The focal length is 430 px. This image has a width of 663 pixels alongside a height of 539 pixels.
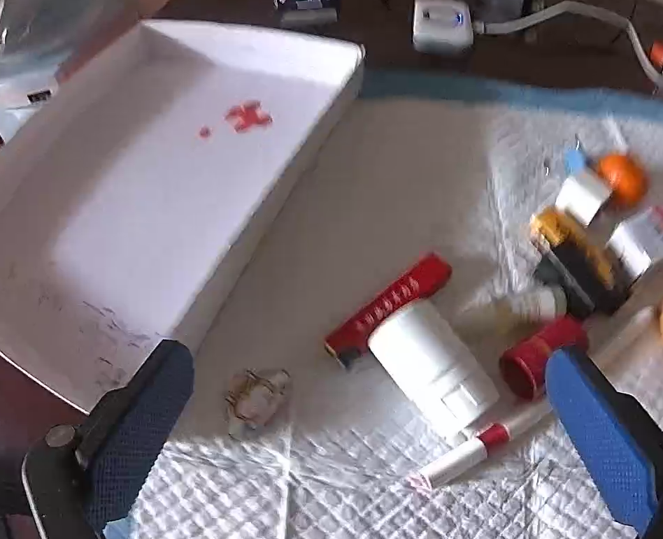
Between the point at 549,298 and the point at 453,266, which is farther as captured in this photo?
the point at 453,266

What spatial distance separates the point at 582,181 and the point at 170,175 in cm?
28.4

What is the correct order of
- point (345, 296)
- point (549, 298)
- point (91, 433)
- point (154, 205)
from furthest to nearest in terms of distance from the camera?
point (154, 205)
point (345, 296)
point (549, 298)
point (91, 433)

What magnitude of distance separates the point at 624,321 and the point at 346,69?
0.273 metres

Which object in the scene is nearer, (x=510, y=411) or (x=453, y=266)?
(x=510, y=411)

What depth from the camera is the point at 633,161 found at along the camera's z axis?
24.0 centimetres

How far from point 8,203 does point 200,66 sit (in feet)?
0.729

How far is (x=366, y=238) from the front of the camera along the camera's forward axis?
10.12 inches

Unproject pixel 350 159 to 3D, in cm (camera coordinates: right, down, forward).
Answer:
(1.2, -7.6, 29.2)

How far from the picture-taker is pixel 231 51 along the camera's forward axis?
0.352 m

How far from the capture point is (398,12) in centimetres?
41.0

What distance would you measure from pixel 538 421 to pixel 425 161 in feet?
0.611

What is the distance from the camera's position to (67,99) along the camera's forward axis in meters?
0.323

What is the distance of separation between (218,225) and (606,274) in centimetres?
24.0

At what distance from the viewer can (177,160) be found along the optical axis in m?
0.301

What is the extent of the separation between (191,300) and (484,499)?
0.167 m

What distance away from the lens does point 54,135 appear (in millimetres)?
322

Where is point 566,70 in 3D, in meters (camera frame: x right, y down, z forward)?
(0.230, -0.194, 0.346)

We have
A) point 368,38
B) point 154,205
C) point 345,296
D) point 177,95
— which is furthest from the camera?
point 368,38

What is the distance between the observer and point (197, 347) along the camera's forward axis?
0.729 feet

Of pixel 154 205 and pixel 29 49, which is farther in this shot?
pixel 29 49

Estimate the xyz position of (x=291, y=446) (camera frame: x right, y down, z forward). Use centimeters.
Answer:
(-2.1, 8.6, 19.7)

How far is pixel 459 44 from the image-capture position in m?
0.350
